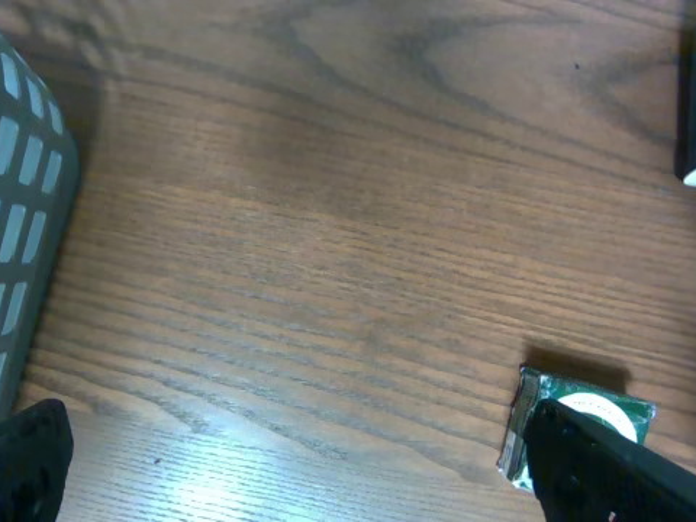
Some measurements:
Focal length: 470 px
What is the projected distance from the fingertips to the small dark green packet at [624, 412] along the approach direction? 11.7cm
Please report the left/right offset of the small dark green packet at [624, 412] from the gripper. 17.6cm right
